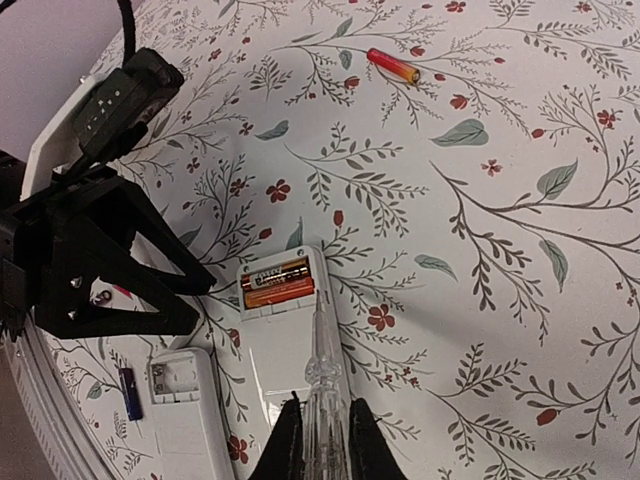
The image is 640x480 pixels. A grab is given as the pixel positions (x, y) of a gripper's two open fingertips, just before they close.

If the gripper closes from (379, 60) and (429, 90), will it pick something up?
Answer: No

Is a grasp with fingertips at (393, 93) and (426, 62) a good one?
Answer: Yes

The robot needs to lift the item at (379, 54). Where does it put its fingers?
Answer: [[378, 82], [407, 55]]

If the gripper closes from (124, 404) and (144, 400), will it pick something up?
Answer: Yes

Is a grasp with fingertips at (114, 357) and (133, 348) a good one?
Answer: No

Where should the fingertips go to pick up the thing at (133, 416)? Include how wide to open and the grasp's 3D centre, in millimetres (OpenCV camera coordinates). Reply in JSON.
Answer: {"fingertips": [[122, 397], [142, 390]], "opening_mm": 30, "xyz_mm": [-150, 123, 223]}

